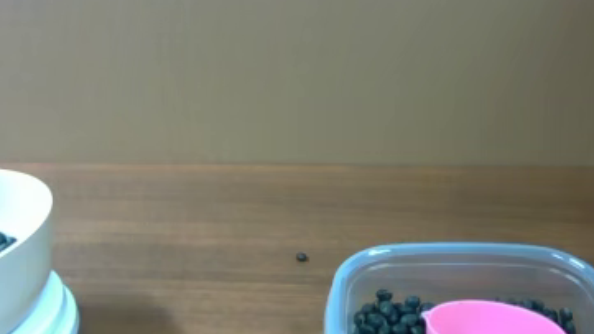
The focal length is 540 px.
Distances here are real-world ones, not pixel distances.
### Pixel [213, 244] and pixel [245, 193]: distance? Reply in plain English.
The estimated distance from pixel [245, 193] to pixel [213, 244] is 3.9 in.

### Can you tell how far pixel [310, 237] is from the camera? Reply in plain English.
The depth of pixel [310, 237] is 19.2 in.

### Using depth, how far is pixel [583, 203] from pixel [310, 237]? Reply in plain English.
Measured point to point, pixel [583, 203] and pixel [310, 237] are 11.2 in apart.

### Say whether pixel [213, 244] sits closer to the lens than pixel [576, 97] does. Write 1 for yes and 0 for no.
1

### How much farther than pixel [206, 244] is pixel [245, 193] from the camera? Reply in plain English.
Seen from the camera, pixel [245, 193] lies further off than pixel [206, 244] by about 3.4 in.

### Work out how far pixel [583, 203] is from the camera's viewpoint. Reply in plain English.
By my estimate, pixel [583, 203] is 20.5 in from the camera.

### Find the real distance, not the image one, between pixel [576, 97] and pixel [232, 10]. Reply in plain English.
Measured point to point, pixel [576, 97] and pixel [232, 10] are 15.5 in apart.

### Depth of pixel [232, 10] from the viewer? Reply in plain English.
Pixel [232, 10] sits 22.9 in from the camera.

